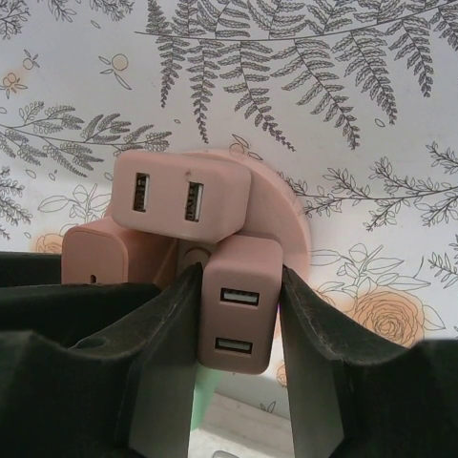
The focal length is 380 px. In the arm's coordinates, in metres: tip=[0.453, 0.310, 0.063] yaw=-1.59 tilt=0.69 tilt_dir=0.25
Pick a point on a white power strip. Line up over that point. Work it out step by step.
White power strip: at (236, 428)
Spot straight below the gripper: (240, 275)
Gap right in the picture ≈ -0.008 m
Gap up in the picture ≈ -0.094 m
Picture right, in the arm's axes = (cos(yaw), sin(yaw)) = (cos(-1.59), sin(-1.59)) = (-0.019, -1.000)
Picture up, in the arm's axes = (-sin(yaw), cos(yaw)) = (1.000, -0.019)
Move = gap right × picture right + gap up × picture up = -0.008 × (-0.019, -1.000) + (-0.094) × (1.000, -0.019) = (-0.094, 0.010) m
Target = tip + move = (0.453, 0.310) + (-0.094, 0.010) = (0.359, 0.320) m
Length of the move = √((-0.094)² + 0.010²) = 0.095 m
Lined up to begin with (within 0.02 m)? 0.095 ≥ 0.02, so no
